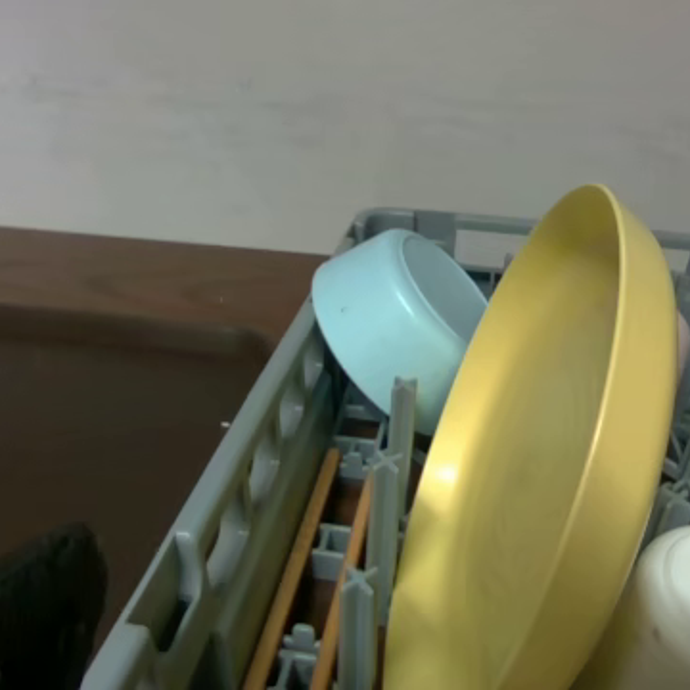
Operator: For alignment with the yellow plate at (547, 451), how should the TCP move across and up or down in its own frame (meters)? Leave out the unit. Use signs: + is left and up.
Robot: -0.055, -0.062
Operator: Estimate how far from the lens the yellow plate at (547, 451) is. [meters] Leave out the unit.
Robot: 0.232
